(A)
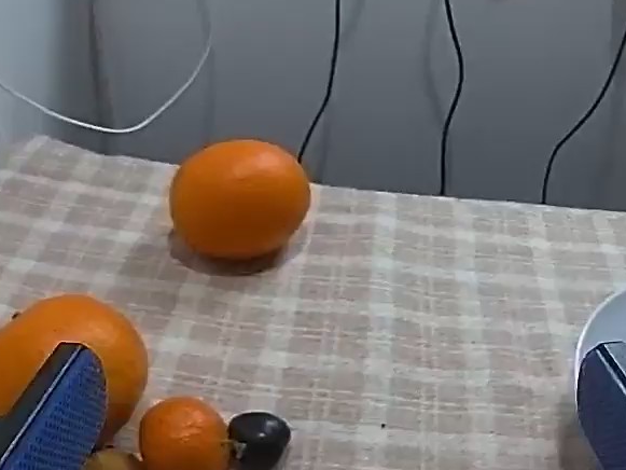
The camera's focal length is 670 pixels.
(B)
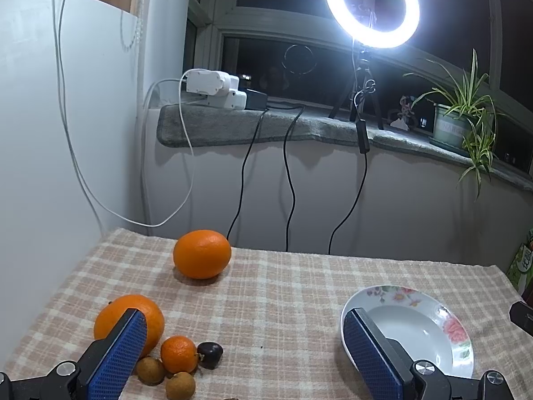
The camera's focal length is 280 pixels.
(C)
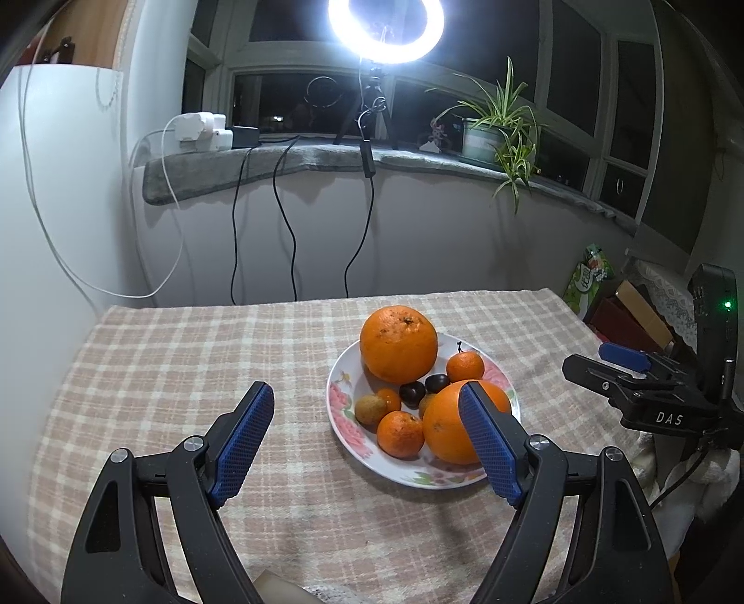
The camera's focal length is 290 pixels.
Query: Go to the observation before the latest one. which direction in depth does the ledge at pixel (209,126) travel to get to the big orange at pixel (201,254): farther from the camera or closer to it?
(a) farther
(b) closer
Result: (b)
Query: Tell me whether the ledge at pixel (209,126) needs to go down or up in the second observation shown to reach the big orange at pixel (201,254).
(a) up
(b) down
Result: (b)
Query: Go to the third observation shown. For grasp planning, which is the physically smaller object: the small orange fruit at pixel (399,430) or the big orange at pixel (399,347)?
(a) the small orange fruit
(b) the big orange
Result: (a)
